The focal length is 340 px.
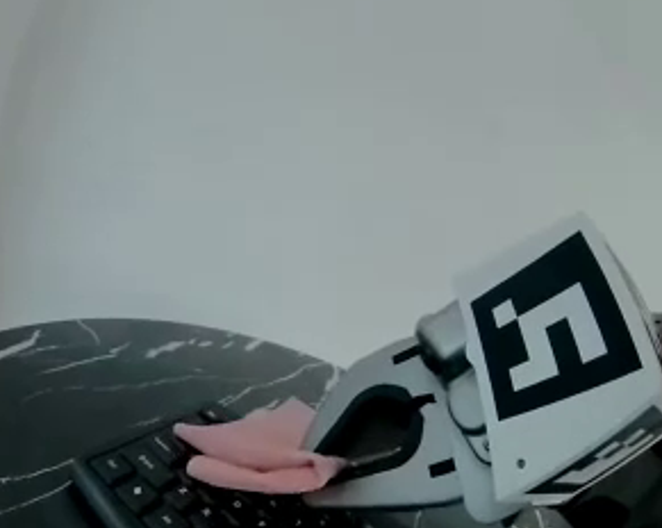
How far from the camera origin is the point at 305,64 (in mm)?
793

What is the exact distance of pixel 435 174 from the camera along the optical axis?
0.852 m

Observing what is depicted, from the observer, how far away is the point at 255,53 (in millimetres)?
775

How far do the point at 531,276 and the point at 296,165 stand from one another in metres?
0.724

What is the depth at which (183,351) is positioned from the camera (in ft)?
1.253

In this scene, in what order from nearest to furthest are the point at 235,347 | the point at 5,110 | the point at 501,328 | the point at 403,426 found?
the point at 501,328
the point at 403,426
the point at 235,347
the point at 5,110

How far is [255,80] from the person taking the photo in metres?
0.780

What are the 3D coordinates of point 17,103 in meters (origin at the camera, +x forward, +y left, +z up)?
(0.682, 0.775, 0.502)

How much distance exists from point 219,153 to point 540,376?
79.4 centimetres

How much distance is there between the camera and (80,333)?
0.307m

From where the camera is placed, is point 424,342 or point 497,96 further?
point 497,96

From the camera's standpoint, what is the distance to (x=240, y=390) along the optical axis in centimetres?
35.0

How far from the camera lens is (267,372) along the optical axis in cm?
43.9

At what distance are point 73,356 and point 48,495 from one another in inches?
6.98

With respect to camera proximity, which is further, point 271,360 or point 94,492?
point 271,360

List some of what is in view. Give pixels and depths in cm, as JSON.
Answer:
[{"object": "keyboard", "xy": [162, 499], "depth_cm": 13.7}, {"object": "cloth", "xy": [249, 449], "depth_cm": 17.9}]

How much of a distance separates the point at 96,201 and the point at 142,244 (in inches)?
6.52

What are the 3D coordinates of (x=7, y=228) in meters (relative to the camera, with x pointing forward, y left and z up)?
(0.699, 0.854, 0.161)
